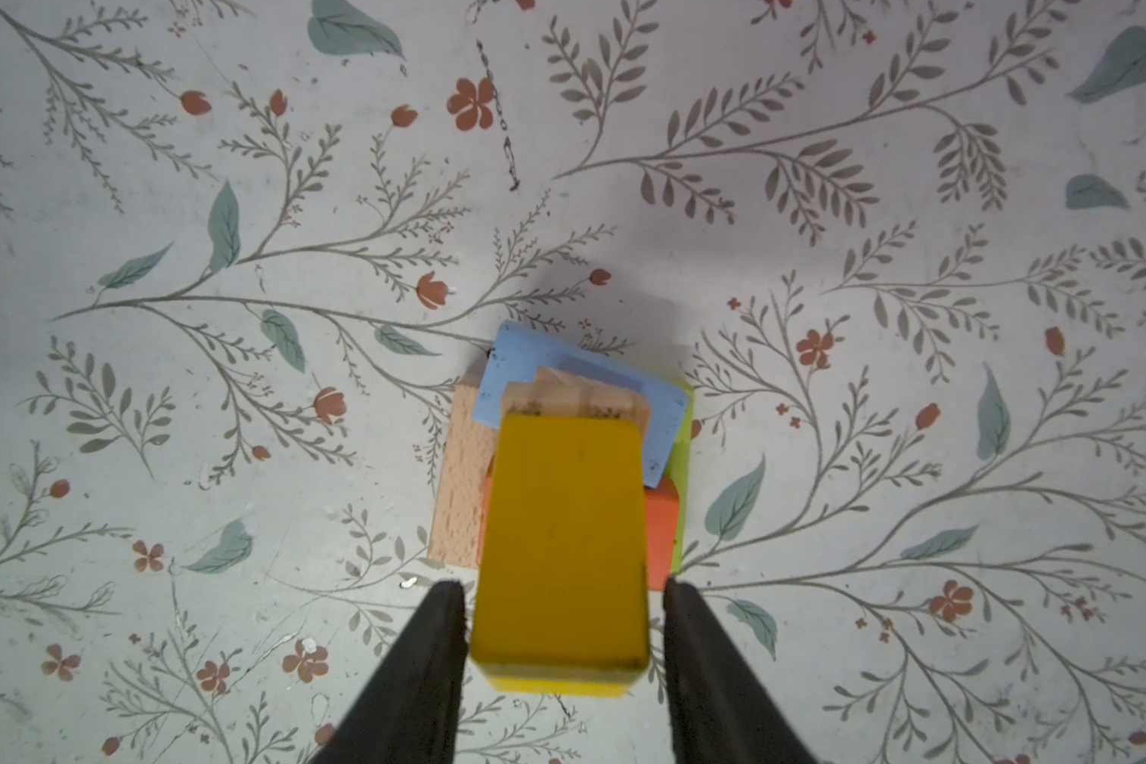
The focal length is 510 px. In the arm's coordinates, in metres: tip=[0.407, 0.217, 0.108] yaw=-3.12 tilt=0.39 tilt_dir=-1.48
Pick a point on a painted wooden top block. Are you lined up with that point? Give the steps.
Painted wooden top block: pixel (562, 510)
Going straight down, the gripper lands at: (559, 613)
Gap right in the image ≈ 0.000 m
Gap up in the image ≈ 0.019 m
Image right, in the arm's axes = (cos(yaw), sin(yaw)) = (cos(-3.12), sin(-3.12)) = (-1.000, -0.022)
Image up, in the arm's axes = (-sin(yaw), cos(yaw)) = (0.022, -1.000)
Move = gap right × image right + gap up × image up = 0.000 × (-1.000, -0.022) + 0.019 × (0.022, -1.000) = (0.000, -0.019) m
Target = tip + move = (0.407, 0.217) + (0.000, -0.019) = (0.407, 0.198) m
Distance to move = √(0.000² + (-0.019)²) = 0.019 m
Lined up (within 0.02 m)? 0.019 < 0.02, so yes
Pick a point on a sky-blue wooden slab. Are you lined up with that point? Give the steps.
Sky-blue wooden slab: pixel (664, 416)
Going straight down, the gripper lands at: (559, 613)
Gap right in the image ≈ 0.029 m
Gap up in the image ≈ 0.021 m
Image right, in the arm's axes = (cos(yaw), sin(yaw)) = (cos(-3.12), sin(-3.12)) = (-1.000, -0.022)
Image up, in the arm's axes = (-sin(yaw), cos(yaw)) = (0.022, -1.000)
Move = gap right × image right + gap up × image up = 0.029 × (-1.000, -0.022) + 0.021 × (0.022, -1.000) = (-0.029, -0.022) m
Target = tip + move = (0.407, 0.217) + (-0.029, -0.022) = (0.378, 0.195) m
Distance to move = √((-0.029)² + (-0.022)²) = 0.036 m
Lined up (within 0.02 m)? 0.036 ≥ 0.02, so no
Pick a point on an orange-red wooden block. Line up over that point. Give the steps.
Orange-red wooden block: pixel (661, 534)
Going straight down, the gripper lands at: (559, 613)
Gap right in the image ≈ 0.029 m
Gap up in the image ≈ -0.014 m (measured parallel to the ground, though from here the point appears above the landing spot)
Image right, in the arm's axes = (cos(yaw), sin(yaw)) = (cos(-3.12), sin(-3.12)) = (-1.000, -0.022)
Image up, in the arm's axes = (-sin(yaw), cos(yaw)) = (0.022, -1.000)
Move = gap right × image right + gap up × image up = 0.029 × (-1.000, -0.022) + (-0.014) × (0.022, -1.000) = (-0.029, 0.013) m
Target = tip + move = (0.407, 0.217) + (-0.029, 0.013) = (0.378, 0.230) m
Distance to move = √((-0.029)² + 0.013²) = 0.032 m
Lined up already (within 0.02 m)? 0.032 ≥ 0.02, so no
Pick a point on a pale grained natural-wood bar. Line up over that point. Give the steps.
Pale grained natural-wood bar: pixel (464, 495)
Going straight down, the gripper lands at: (559, 613)
Gap right in the image ≈ -0.034 m
Gap up in the image ≈ -0.008 m (measured parallel to the ground, though from here the point appears above the landing spot)
Image right, in the arm's axes = (cos(yaw), sin(yaw)) = (cos(-3.12), sin(-3.12)) = (-1.000, -0.022)
Image up, in the arm's axes = (-sin(yaw), cos(yaw)) = (0.022, -1.000)
Move = gap right × image right + gap up × image up = -0.034 × (-1.000, -0.022) + (-0.008) × (0.022, -1.000) = (0.034, 0.009) m
Target = tip + move = (0.407, 0.217) + (0.034, 0.009) = (0.441, 0.226) m
Distance to move = √(0.034² + 0.009²) = 0.035 m
Lined up already (within 0.02 m)? 0.035 ≥ 0.02, so no
